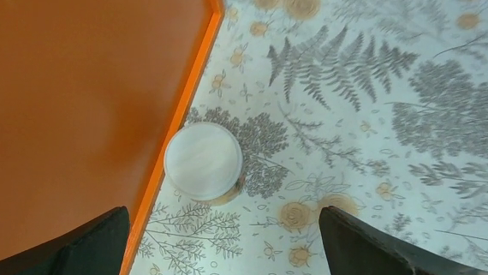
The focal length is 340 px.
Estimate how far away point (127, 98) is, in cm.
26.0
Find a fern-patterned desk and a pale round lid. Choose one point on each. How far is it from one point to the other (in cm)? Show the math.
Fern-patterned desk: pixel (360, 116), depth ~ 34.5 cm
Pale round lid: pixel (203, 161), depth ~ 27.8 cm
Offset across the image ~ 16.5 cm
Depth offset = 34.5 - 27.8 = 6.7 cm
Straight-line distance = sqrt(offset across the image**2 + depth offset**2) = sqrt(16.5**2 + 6.7**2) = 17.8 cm
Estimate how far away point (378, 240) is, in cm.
10.1
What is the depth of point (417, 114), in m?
0.338
